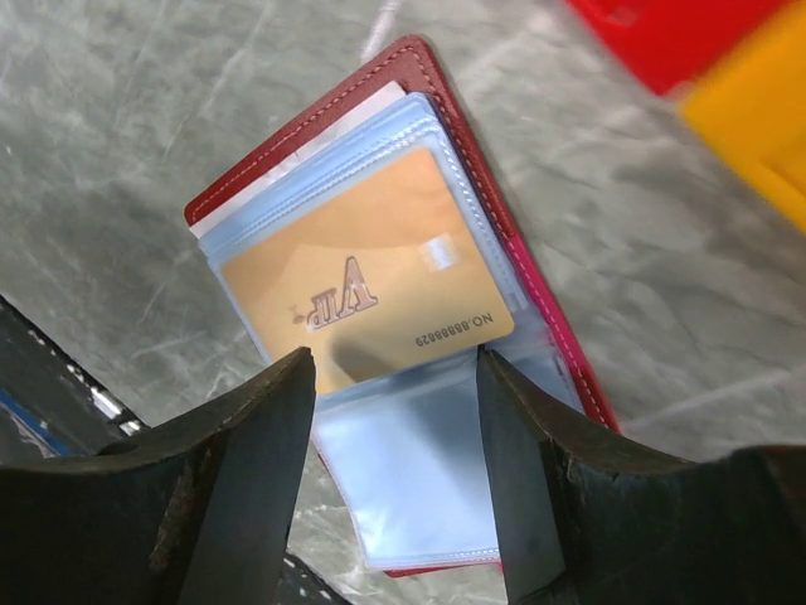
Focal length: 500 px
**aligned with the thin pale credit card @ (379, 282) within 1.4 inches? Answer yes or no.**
yes

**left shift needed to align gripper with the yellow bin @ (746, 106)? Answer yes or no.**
no

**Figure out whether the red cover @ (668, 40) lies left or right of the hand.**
right

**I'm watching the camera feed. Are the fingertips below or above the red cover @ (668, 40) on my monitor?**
below

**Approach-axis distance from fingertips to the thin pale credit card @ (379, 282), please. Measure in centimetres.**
1.4 centimetres

